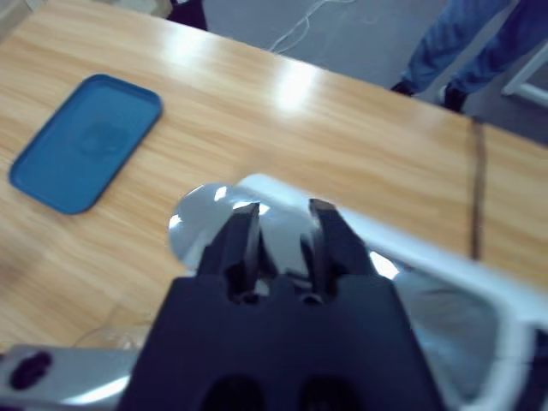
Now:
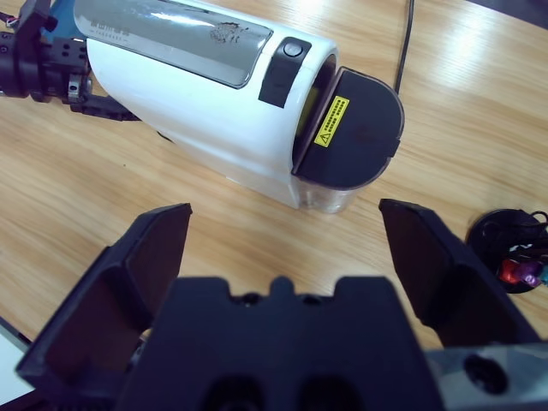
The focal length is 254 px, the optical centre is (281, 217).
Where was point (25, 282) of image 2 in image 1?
out of view
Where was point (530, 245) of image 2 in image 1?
out of view
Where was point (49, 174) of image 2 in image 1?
[37, 320]
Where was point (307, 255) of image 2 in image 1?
out of view
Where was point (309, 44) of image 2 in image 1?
out of view
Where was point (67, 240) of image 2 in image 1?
out of view
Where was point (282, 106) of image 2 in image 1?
out of view
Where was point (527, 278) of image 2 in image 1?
out of view
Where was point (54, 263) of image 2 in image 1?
out of view
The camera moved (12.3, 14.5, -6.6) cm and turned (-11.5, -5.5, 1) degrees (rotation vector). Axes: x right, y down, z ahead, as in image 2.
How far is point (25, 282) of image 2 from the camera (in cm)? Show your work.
In image 1: out of view, so can't triangulate
Depth ≈ 41.5 cm
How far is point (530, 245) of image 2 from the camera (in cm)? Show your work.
In image 1: out of view, so can't triangulate
Depth ≈ 32.0 cm
